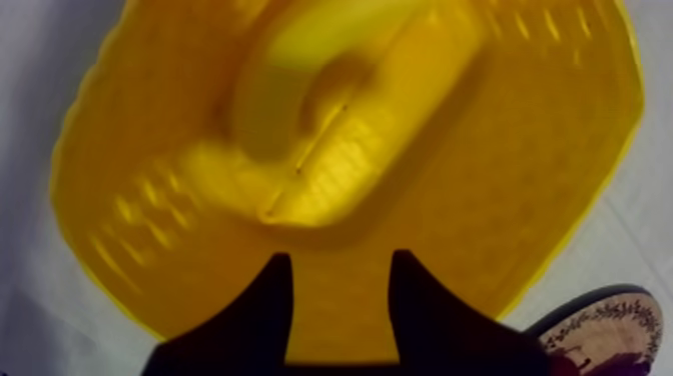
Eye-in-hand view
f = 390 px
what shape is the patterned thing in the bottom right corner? round or oval, partly cut off
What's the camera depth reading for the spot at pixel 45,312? 25.1 centimeters
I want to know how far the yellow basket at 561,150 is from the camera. 15.5 centimeters
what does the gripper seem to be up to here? it seems to be picking up something from the yellow basket or placing it there.
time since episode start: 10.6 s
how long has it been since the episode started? it's been 10.6 s since the episode started.
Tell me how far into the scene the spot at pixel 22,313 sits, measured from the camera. 24.7 centimeters
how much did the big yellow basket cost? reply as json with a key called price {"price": "can't tell from the photo"}
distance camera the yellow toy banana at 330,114 22.1 centimeters
